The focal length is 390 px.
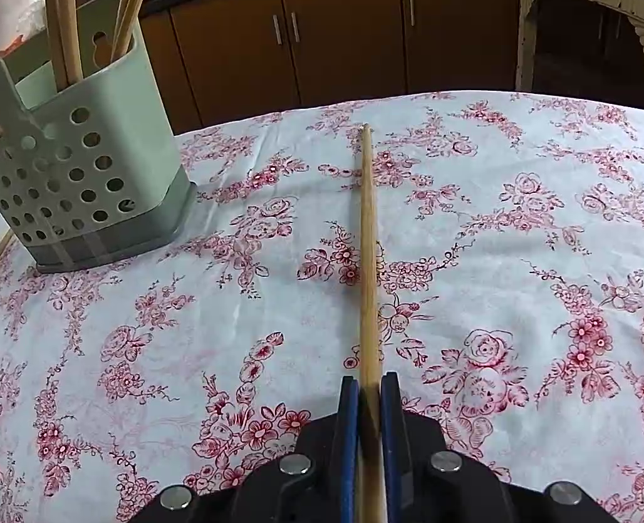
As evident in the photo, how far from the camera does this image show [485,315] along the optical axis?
0.458 ft

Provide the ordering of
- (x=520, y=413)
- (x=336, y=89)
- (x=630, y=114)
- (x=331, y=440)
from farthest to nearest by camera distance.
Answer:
(x=336, y=89) > (x=630, y=114) > (x=520, y=413) > (x=331, y=440)

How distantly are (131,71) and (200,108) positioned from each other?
1280 millimetres

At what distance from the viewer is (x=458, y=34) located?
3.584 ft

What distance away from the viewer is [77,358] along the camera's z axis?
0.160 metres

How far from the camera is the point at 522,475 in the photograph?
94mm

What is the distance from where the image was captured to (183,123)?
4.376 feet

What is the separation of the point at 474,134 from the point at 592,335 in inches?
6.59

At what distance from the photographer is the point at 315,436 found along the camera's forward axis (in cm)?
9.1

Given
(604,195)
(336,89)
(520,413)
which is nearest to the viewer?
(520,413)

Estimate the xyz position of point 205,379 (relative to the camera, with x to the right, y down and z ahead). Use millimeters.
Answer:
(-47, 45, 141)

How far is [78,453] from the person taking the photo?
124mm

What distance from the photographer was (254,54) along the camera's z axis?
116.6 cm

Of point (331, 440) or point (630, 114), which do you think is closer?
point (331, 440)

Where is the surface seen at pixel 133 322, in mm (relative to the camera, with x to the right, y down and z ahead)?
(-92, 27, 170)

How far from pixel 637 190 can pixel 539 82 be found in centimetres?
106.6

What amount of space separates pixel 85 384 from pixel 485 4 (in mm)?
1406

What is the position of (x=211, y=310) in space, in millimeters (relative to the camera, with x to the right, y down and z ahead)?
(-49, 21, 166)

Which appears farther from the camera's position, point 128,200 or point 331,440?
point 128,200

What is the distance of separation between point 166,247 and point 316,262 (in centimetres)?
9.0

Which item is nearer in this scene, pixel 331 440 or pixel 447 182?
pixel 331 440

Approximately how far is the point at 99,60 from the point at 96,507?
223mm

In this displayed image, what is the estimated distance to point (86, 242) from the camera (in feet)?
0.647
